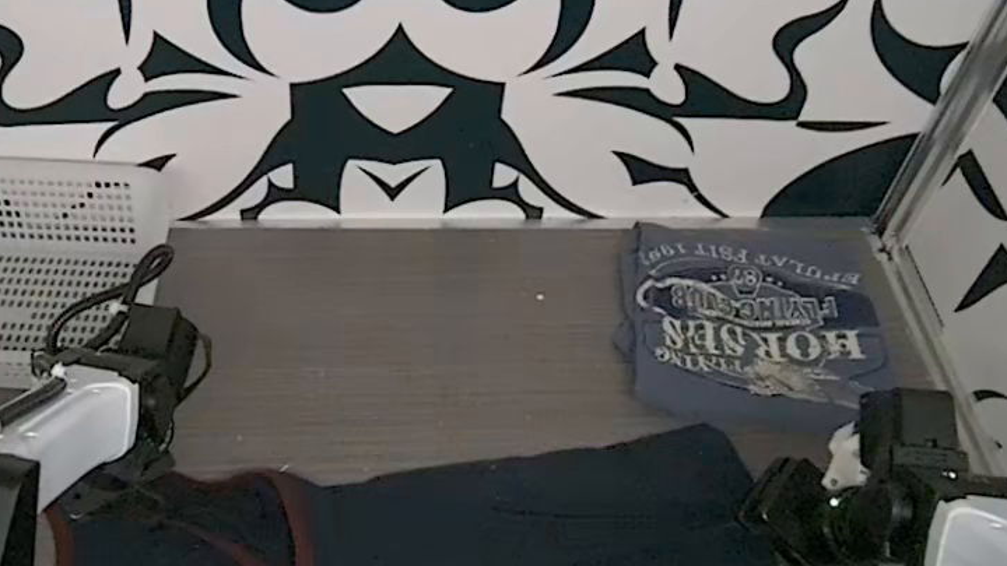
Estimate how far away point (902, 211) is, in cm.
123.5
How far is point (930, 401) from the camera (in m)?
0.74
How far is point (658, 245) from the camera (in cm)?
116.4
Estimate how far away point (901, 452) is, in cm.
72.7
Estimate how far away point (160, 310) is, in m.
0.84
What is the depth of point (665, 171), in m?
1.25
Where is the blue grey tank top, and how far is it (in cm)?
(734, 323), 111.5 cm
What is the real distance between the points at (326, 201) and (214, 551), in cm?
48.1
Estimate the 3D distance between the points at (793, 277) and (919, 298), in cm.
19.7
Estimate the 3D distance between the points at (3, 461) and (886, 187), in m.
1.10
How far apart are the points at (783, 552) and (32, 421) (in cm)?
58.8
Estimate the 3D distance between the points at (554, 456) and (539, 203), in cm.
35.1
